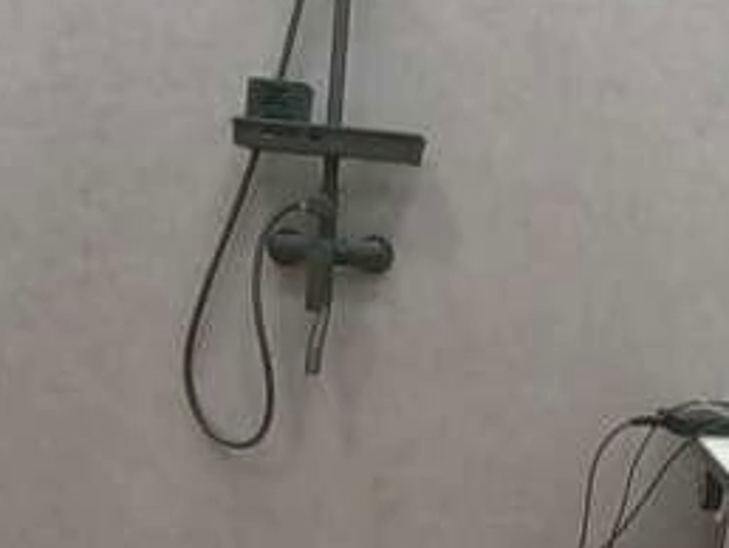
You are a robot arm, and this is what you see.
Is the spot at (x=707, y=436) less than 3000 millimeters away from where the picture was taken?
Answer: Yep.
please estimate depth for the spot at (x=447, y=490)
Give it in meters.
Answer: 1.825 meters.
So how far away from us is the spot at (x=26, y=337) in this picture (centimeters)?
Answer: 189.6 centimeters.
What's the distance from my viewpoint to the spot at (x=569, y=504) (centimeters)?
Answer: 180.1 centimeters.
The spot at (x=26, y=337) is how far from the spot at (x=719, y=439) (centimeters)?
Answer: 111.1 centimeters.
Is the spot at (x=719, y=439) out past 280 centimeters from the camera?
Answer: Nope.
